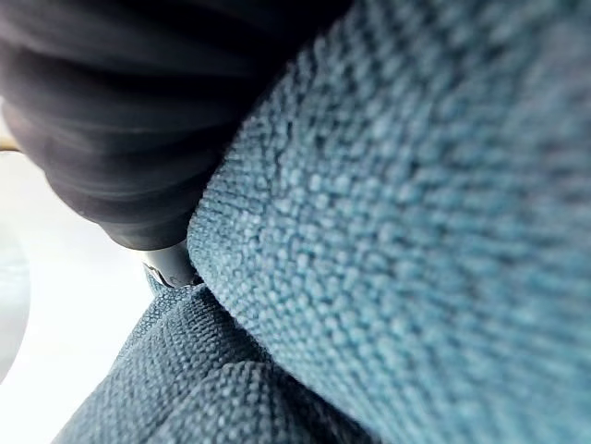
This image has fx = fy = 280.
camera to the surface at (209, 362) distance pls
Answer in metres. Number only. 0.063
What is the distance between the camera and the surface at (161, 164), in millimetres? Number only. 67
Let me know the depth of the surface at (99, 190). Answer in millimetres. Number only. 71
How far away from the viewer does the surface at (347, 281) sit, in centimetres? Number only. 4.3
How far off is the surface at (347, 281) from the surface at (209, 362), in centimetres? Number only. 4.0
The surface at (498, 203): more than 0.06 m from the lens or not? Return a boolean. false
